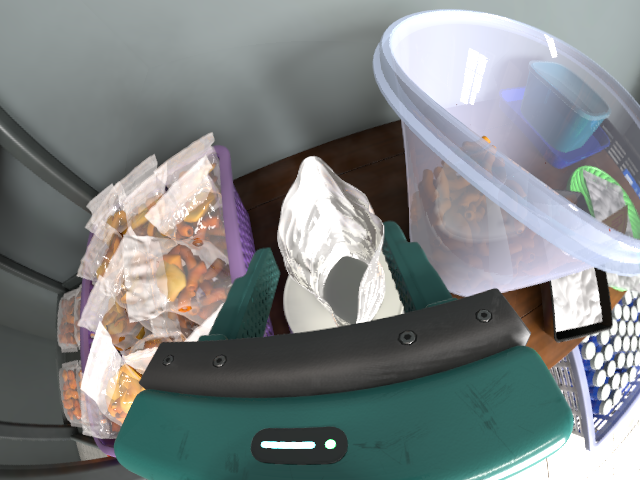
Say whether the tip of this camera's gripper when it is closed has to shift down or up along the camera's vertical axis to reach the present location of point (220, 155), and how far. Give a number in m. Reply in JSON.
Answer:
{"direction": "up", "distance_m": 0.104}

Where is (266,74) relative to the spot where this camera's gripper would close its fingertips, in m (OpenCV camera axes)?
(-0.070, -0.209, 0.109)

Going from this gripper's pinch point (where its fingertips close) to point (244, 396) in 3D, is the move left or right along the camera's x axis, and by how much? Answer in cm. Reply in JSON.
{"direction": "left", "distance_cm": 2.2}

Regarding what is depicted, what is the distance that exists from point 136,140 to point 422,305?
379mm

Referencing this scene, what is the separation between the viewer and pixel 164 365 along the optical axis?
62mm

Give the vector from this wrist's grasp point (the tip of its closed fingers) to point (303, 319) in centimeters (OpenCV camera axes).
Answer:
(-2.1, 7.5, 9.5)

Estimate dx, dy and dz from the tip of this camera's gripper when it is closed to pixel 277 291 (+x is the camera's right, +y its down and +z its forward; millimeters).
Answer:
(-56, 57, 151)

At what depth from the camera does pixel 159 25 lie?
0.519 ft

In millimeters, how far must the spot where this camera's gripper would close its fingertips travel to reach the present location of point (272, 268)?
34

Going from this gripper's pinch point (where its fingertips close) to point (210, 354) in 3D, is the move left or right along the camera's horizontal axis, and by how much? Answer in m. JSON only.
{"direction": "left", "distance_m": 0.036}

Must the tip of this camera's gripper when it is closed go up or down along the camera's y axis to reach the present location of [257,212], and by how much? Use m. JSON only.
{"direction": "up", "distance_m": 0.046}

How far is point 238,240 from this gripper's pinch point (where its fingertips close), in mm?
98

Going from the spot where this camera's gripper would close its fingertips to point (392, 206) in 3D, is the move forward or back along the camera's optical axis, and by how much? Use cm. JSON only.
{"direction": "forward", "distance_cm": 16.6}

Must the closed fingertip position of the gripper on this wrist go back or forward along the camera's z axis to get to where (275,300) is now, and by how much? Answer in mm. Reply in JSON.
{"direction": "forward", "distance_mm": 147}

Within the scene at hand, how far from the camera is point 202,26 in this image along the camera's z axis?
0.593ft

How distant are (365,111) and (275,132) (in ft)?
0.47

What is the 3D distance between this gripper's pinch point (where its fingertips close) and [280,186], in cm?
24.2

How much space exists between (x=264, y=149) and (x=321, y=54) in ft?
0.55

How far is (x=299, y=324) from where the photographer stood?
246mm

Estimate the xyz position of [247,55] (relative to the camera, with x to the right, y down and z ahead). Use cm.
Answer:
(-8.4, -21.3, 23.1)
